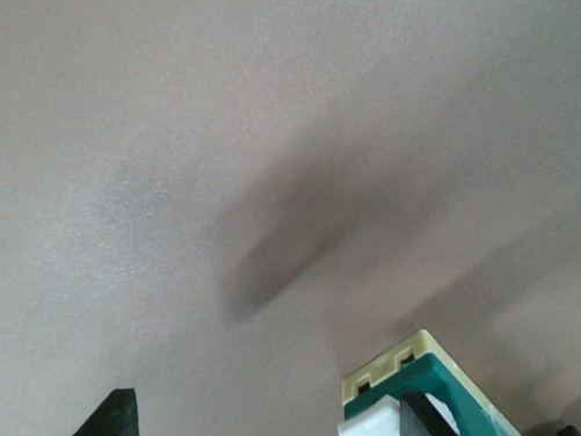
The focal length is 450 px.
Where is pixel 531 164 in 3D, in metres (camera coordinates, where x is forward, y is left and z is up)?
(0.157, -0.085, 0.019)

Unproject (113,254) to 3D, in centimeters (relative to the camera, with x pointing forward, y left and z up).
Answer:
(18.6, 7.3, -1.5)

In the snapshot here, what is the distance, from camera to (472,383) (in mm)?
185

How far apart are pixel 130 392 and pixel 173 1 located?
0.427 ft

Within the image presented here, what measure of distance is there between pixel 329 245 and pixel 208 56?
0.082 metres

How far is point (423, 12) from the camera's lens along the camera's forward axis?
146 millimetres

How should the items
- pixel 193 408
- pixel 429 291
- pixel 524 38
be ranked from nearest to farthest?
pixel 524 38, pixel 429 291, pixel 193 408

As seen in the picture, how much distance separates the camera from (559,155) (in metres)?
0.155

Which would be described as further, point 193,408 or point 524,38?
point 193,408

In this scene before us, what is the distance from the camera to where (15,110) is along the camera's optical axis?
17.1 centimetres

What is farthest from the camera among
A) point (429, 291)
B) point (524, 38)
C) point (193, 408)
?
point (193, 408)

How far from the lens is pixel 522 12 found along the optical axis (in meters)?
0.142

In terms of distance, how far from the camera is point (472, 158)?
0.158 m

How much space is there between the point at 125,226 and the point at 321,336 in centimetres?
9.2

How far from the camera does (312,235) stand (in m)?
0.174

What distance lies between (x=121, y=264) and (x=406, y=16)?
0.470 ft

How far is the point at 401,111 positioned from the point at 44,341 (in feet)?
0.604

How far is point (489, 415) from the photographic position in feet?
0.569

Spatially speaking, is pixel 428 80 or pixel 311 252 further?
pixel 311 252

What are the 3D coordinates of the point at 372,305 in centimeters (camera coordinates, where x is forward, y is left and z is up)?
(18.1, -3.3, -3.6)

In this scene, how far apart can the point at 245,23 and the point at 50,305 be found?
14.5cm

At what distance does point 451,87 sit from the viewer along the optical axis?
0.152 m

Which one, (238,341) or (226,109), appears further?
(238,341)
